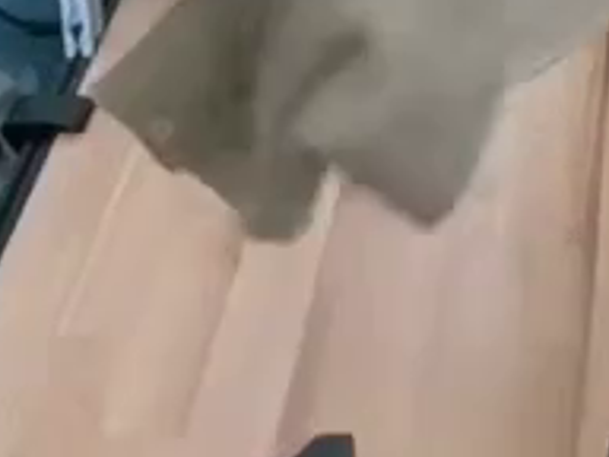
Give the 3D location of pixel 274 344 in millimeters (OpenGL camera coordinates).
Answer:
(-14, -58, -509)

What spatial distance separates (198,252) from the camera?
0.564 metres

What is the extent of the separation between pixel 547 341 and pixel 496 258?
0.184ft

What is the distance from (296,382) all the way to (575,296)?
5.46 inches

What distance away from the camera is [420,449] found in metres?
0.449

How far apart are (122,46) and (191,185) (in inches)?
5.91

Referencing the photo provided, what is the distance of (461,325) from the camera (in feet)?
1.587

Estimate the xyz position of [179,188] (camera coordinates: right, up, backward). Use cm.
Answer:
(-7.0, 2.2, -60.0)

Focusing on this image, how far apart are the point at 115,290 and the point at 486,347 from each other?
20.9cm

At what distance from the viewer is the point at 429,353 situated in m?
0.479

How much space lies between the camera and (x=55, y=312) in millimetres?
567

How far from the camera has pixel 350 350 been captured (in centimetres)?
49.4

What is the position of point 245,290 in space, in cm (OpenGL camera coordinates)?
(-2.9, -3.3, -53.7)

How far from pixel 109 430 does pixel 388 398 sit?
140mm

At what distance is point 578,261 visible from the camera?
1.596 ft

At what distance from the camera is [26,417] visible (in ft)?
1.724

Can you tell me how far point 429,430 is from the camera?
453mm
